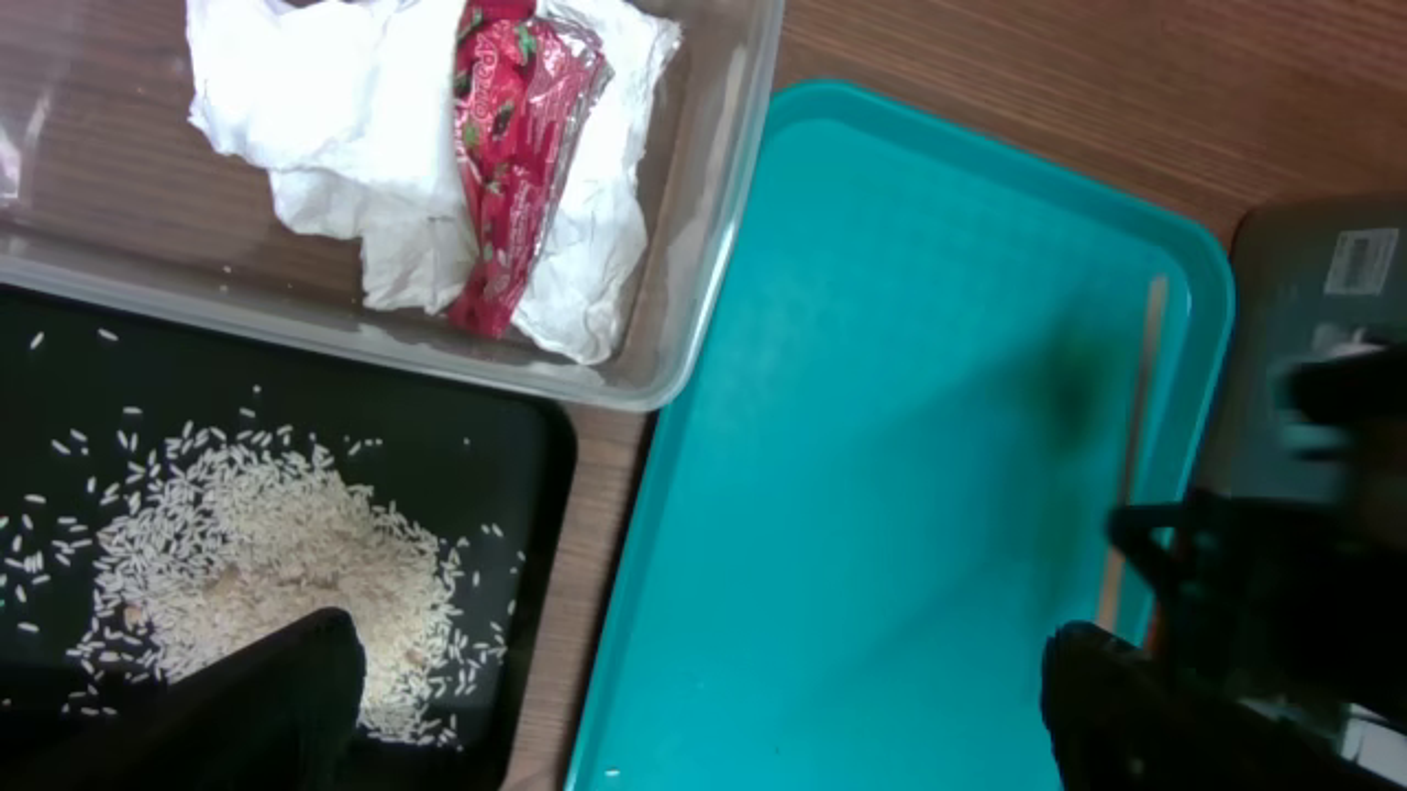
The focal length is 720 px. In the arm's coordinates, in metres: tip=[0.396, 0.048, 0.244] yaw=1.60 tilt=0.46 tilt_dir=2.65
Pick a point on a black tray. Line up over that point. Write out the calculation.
Black tray: pixel (517, 471)
Where the gripper would land: (576, 440)
Gap right in the picture ≈ -0.026 m
Gap up in the picture ≈ -0.014 m
Picture right, in the arm's axes = (cos(yaw), sin(yaw)) = (cos(1.60), sin(1.60)) = (-0.029, 1.000)
Picture up, in the arm's axes = (-sin(yaw), cos(yaw)) = (-1.000, -0.029)
Move = gap right × picture right + gap up × picture up = -0.026 × (-0.029, 1.000) + (-0.014) × (-1.000, -0.029) = (0.015, -0.026) m
Target = tip + move = (0.396, 0.048) + (0.015, -0.026) = (0.411, 0.022) m
Distance to move = √(0.015² + (-0.026)²) = 0.030 m
Already lined up (within 0.02 m)? 0.030 ≥ 0.02, so no
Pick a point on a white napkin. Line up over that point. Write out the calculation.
White napkin: pixel (333, 110)
Where the gripper would land: (576, 440)
Gap right in the picture ≈ -0.098 m
Gap up in the picture ≈ 0.138 m
Picture right, in the arm's axes = (cos(yaw), sin(yaw)) = (cos(1.60), sin(1.60)) = (-0.029, 1.000)
Picture up, in the arm's axes = (-sin(yaw), cos(yaw)) = (-1.000, -0.029)
Move = gap right × picture right + gap up × picture up = -0.098 × (-0.029, 1.000) + 0.138 × (-1.000, -0.029) = (-0.135, -0.102) m
Target = tip + move = (0.396, 0.048) + (-0.135, -0.102) = (0.261, -0.054) m
Distance to move = √((-0.135)² + (-0.102)²) = 0.169 m
Already lined up (within 0.02 m)? 0.169 ≥ 0.02, so no
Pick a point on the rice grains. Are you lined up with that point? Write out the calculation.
Rice grains: pixel (245, 594)
Where the gripper would land: (576, 440)
Gap right in the picture ≈ -0.141 m
Gap up in the picture ≈ -0.064 m
Picture right, in the arm's axes = (cos(yaw), sin(yaw)) = (cos(1.60), sin(1.60)) = (-0.029, 1.000)
Picture up, in the arm's axes = (-sin(yaw), cos(yaw)) = (-1.000, -0.029)
Move = gap right × picture right + gap up × picture up = -0.141 × (-0.029, 1.000) + (-0.064) × (-1.000, -0.029) = (0.068, -0.139) m
Target = tip + move = (0.396, 0.048) + (0.068, -0.139) = (0.464, -0.091) m
Distance to move = √(0.068² + (-0.139)²) = 0.155 m
Lined up (within 0.02 m)? 0.155 ≥ 0.02, so no
